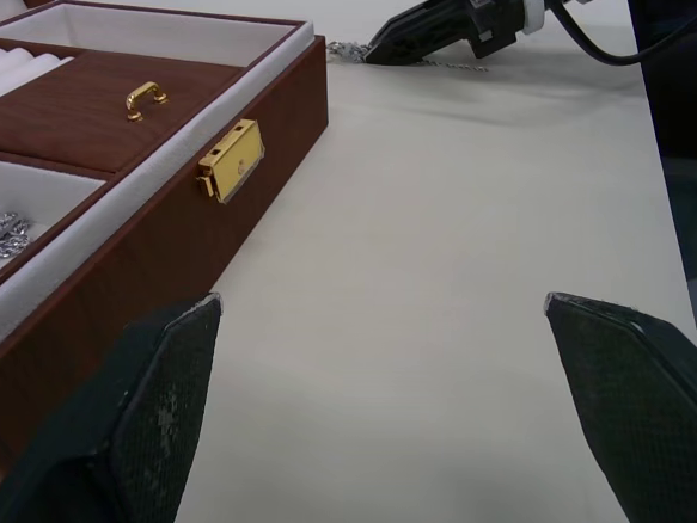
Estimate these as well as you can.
In this picture, how far from the camera is the spot at (x=187, y=282) (cm)? No need to be exact.
16cm.
Is the spot at (x=352, y=124) further back in the scene than the spot at (x=482, y=61)?
Nope.
How far away from the viewer does the spot at (x=435, y=37) sit (cm)? No need to be exact.
31cm.
whether the spot at (x=49, y=173) is farther from the viewer than the spot at (x=316, y=127)
Nope.
Determine the distance from the spot at (x=435, y=37) to the spot at (x=482, y=61). Give it in cm. No need to be exact.
4cm.
Give me the depth of the spot at (x=502, y=522). Give it in cm. No need to be exact.
11cm.
